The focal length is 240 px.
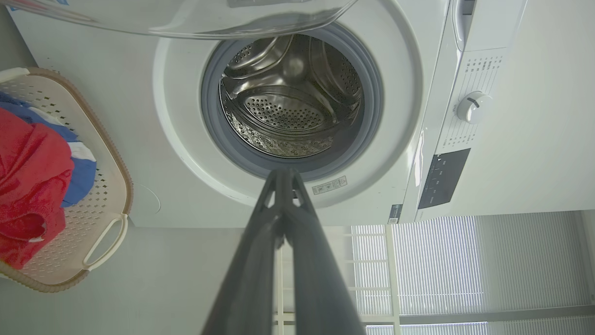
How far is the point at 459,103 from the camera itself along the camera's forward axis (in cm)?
43.0

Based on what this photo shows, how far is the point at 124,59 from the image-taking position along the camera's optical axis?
0.390 metres

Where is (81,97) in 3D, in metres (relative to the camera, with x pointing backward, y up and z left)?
(-0.374, 0.116, 0.356)

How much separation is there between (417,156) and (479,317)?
6.922 ft

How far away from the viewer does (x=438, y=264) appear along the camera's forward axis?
1.986 meters

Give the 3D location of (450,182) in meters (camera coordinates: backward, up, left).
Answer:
(-0.545, -0.034, -0.346)

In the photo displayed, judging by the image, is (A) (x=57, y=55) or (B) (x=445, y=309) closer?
(A) (x=57, y=55)

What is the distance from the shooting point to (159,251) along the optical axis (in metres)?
0.804

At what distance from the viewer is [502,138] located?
48.9 centimetres

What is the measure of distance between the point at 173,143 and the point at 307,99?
0.483m

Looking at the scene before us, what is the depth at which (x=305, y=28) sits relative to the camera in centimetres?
37.8

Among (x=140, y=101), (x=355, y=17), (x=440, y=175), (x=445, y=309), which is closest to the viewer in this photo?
(x=355, y=17)

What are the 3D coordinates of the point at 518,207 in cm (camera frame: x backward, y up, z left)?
(-62.2, -10.5, -58.2)

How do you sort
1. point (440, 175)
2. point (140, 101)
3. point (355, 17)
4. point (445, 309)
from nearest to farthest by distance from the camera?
1. point (355, 17)
2. point (140, 101)
3. point (440, 175)
4. point (445, 309)

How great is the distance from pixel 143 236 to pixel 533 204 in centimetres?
110.6

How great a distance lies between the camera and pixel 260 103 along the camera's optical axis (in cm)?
83.8

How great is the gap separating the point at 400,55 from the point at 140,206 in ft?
2.199

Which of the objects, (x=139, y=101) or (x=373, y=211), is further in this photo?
(x=373, y=211)

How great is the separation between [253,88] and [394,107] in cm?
52.0

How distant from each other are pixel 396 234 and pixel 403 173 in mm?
1799

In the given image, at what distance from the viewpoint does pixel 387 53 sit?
0.387 meters

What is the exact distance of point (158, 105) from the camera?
0.439 meters
